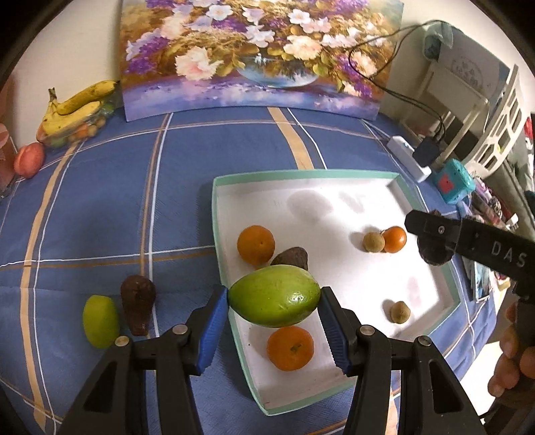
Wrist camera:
Operator: Guess how far the large smooth green fruit at <281, 295> is from the lens.
Options: 199 millimetres | 99 millimetres
Robot: 99 millimetres
Operator: Give an estimate of the distance between the tray at <324, 212> and the large smooth green fruit at <281, 295>.
Options: 78 millimetres | 169 millimetres
Robot: 169 millimetres
Operator: the depth at the dark brown fruit at <138, 290>?
Options: 262 millimetres | 143 millimetres
Robot: 143 millimetres
